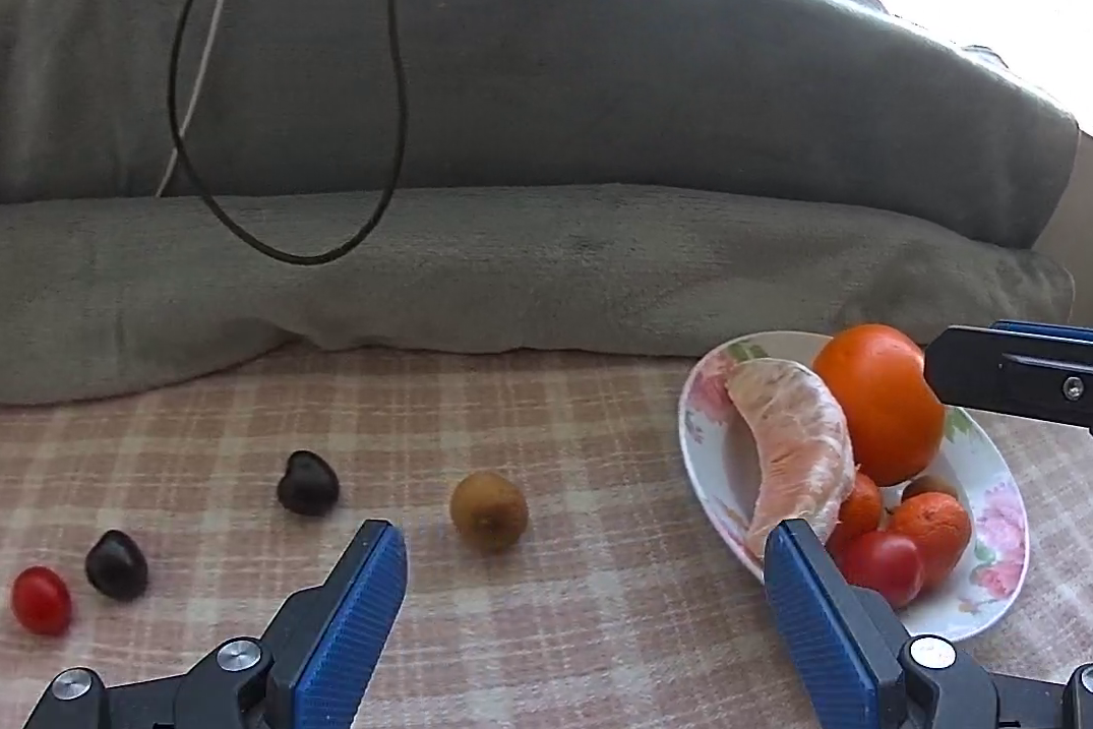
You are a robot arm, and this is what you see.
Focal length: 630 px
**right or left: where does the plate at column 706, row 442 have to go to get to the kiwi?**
left

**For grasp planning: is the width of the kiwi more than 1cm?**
yep

